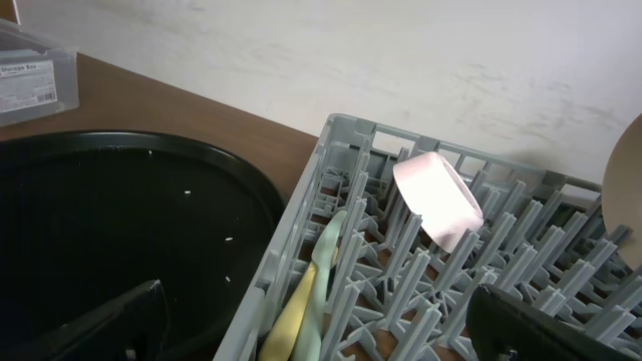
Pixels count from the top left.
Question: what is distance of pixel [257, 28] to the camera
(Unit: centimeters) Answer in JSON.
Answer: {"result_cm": 61.1}

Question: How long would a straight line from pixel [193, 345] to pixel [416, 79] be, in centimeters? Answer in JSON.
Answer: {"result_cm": 50.1}

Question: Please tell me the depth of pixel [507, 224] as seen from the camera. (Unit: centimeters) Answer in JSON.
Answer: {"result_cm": 33.6}

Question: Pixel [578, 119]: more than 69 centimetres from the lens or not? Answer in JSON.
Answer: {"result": false}

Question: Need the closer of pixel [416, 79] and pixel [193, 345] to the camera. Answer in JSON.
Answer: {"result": "pixel [193, 345]"}

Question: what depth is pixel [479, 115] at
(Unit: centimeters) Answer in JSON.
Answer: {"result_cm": 54.1}

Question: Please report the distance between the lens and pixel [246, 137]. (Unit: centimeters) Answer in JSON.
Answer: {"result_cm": 57.9}

